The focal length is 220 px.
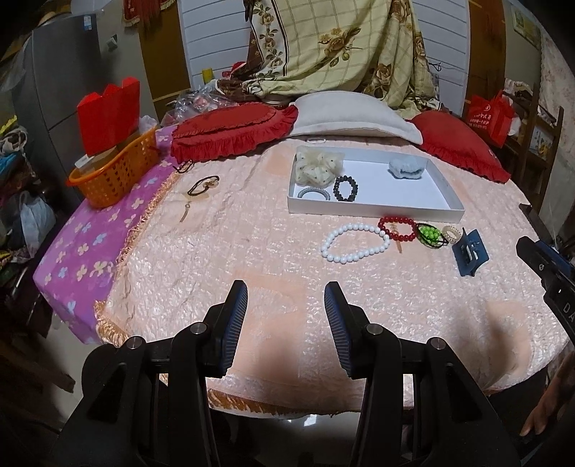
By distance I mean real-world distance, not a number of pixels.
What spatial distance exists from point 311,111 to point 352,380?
24.68 inches

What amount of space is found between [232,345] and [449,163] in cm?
69.0

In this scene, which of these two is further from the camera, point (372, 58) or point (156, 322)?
point (372, 58)

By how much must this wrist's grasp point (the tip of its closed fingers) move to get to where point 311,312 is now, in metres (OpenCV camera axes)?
(0.032, 0.056, 0.119)

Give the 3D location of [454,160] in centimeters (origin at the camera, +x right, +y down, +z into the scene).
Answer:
(49.6, -21.8, 47.9)

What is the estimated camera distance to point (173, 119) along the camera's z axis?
34.59 inches

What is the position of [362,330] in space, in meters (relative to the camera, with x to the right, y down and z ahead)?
(0.030, 0.037, 0.076)

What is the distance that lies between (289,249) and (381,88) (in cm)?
107.0

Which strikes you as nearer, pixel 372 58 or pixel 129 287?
pixel 129 287

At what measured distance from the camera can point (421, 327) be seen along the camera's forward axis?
0.706 ft

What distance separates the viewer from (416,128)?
1.700 ft

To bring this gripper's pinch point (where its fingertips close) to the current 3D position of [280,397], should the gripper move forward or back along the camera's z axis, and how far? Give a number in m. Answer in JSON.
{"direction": "forward", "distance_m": 0.054}

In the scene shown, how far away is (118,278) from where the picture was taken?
279mm

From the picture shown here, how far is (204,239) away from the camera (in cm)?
34.3

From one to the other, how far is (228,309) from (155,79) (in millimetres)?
1654

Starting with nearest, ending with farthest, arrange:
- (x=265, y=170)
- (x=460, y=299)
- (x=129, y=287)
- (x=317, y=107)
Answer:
(x=460, y=299)
(x=129, y=287)
(x=265, y=170)
(x=317, y=107)

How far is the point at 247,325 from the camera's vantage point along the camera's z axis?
24.2cm

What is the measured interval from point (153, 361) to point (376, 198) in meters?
0.407

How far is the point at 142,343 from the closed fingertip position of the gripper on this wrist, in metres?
0.085

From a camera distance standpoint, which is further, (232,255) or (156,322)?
(232,255)

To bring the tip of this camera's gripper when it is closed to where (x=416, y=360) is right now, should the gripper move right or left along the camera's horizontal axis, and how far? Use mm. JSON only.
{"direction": "right", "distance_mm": 49}

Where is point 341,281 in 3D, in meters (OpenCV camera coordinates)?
(0.074, 0.060, 0.275)

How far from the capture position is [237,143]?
1.680ft

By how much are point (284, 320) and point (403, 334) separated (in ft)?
0.472

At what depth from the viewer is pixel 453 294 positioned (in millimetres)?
237

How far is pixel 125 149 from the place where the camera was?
1.445 feet

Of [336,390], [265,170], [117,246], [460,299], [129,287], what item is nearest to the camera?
[336,390]
